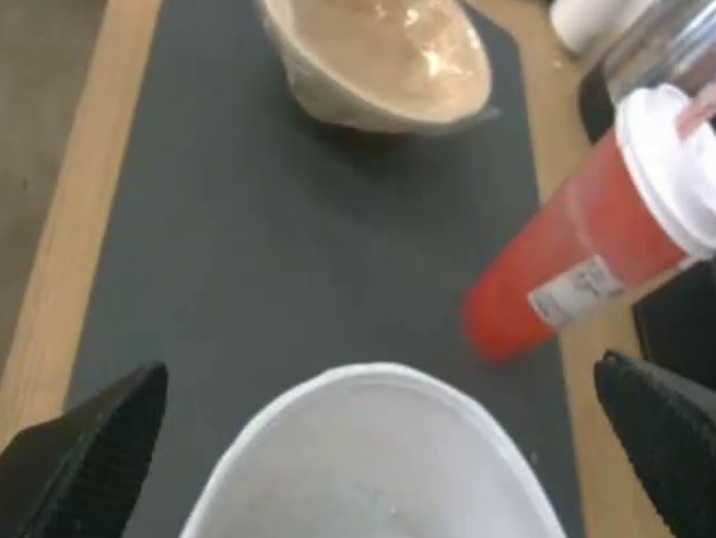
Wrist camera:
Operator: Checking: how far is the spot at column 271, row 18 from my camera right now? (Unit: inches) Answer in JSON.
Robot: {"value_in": 14.7}
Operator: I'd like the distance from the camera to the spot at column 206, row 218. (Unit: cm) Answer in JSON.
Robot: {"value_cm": 36.8}
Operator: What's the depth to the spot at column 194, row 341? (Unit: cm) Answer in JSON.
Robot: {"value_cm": 33.0}
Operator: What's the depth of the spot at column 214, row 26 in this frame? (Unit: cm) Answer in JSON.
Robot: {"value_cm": 43.9}
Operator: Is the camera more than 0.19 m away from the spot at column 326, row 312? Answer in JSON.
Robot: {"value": true}
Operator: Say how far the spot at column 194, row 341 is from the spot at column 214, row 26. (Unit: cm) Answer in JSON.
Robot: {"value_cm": 21.3}
